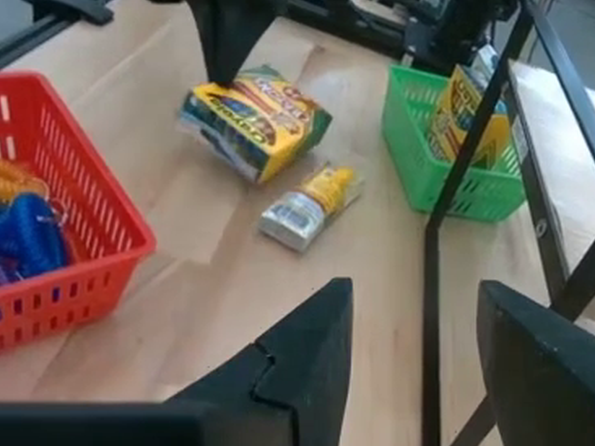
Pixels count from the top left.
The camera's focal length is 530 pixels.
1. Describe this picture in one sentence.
Black robot gripper parts are seen above a light brown work surface with a red basket, a green basket and some colourful packaged items.
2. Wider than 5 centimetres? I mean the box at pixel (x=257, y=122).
yes
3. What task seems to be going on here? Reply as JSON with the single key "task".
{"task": "sorting packaged items into baskets"}
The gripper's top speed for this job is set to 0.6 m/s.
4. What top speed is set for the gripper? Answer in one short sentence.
The top speed is set to 0.6 m/s.
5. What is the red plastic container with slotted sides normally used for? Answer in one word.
Storage
